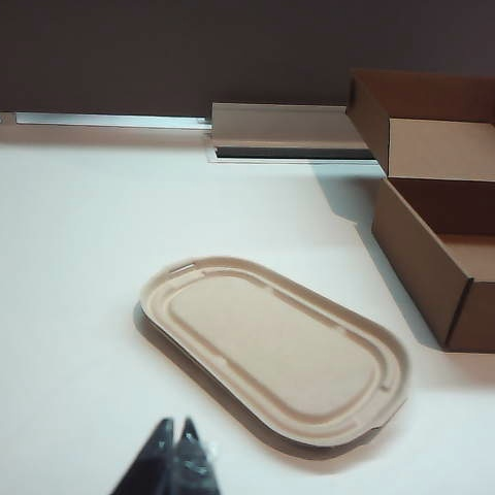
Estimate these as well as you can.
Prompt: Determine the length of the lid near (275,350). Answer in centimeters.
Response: 19.6 centimeters

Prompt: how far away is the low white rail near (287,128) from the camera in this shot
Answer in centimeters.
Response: 74.8 centimeters

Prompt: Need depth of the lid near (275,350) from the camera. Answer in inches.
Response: 12.7 inches

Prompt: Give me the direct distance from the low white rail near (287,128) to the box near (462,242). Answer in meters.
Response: 0.353 meters

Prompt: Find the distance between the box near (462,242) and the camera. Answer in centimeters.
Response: 48.6 centimeters

